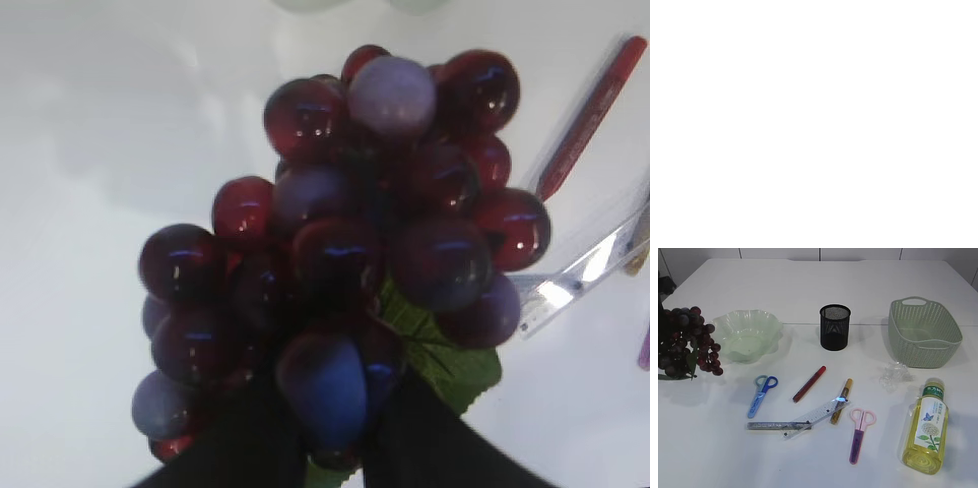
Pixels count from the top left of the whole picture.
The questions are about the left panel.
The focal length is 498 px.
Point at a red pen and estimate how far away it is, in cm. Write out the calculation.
Pixel: (594, 113)
Edges: (579, 111), (600, 123)
Apparent size = √((600 − 579)² + (123 − 111)²) = 24 px
Physical size ≈ 1.6 cm
Depth = focal length × physical size ÷ apparent size = 498 × 1.6 ÷ 24 = 33.2 cm
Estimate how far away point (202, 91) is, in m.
0.287
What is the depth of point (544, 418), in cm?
39.1
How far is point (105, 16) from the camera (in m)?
0.268
